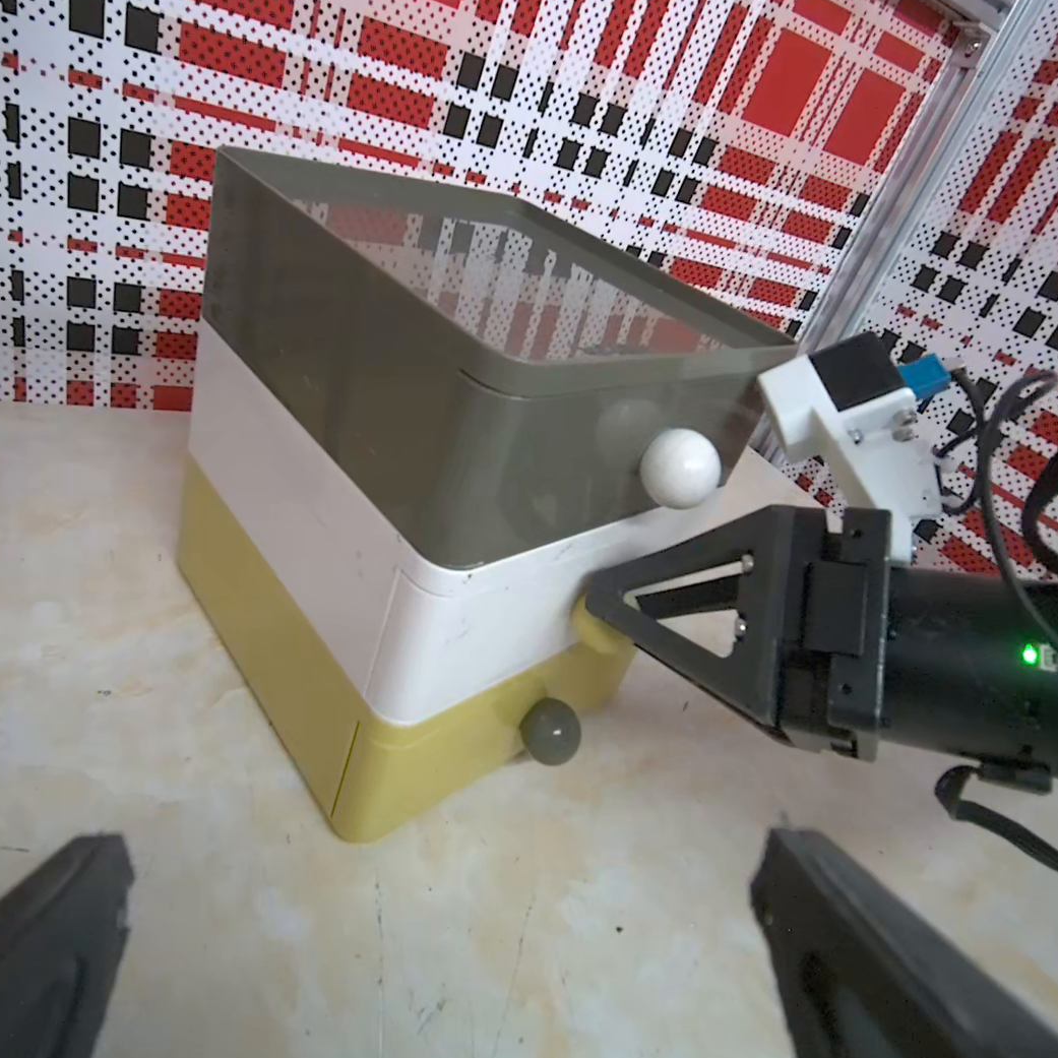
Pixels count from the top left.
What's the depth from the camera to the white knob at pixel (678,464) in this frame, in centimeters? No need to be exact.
25
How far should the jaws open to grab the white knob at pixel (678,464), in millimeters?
28
